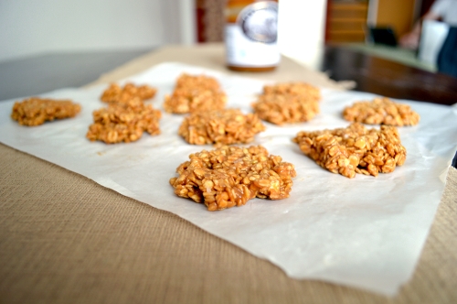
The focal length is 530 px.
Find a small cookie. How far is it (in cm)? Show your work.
Pixel: (233, 177)
Edges: (170, 180), (295, 173)
Size in the image = √((295 - 170)² + (180 - 173)²) = 125 px
True size ≈ 6.3 cm
Distance from the camera = focal length · true size / size in the image = 530 · 6.3 / 125 = 26.7 cm
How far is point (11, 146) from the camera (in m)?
0.325
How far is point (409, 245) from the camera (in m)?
0.217
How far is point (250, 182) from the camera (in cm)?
26.1
